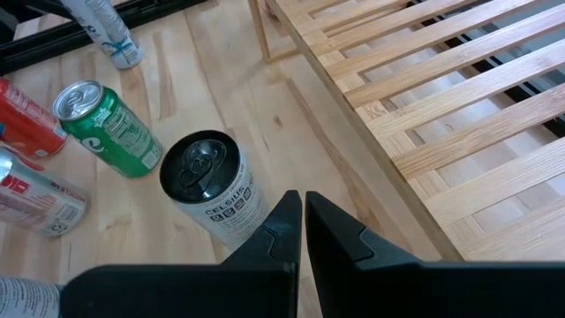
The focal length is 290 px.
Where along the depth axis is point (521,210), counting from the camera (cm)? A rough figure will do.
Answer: 28 cm
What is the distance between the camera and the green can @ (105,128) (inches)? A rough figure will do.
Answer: 12 in
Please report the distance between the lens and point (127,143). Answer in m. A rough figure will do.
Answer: 0.33 m
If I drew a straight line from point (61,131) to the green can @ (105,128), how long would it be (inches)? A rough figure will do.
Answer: 8 in
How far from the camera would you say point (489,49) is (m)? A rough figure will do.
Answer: 0.18 m
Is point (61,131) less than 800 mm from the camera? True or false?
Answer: True
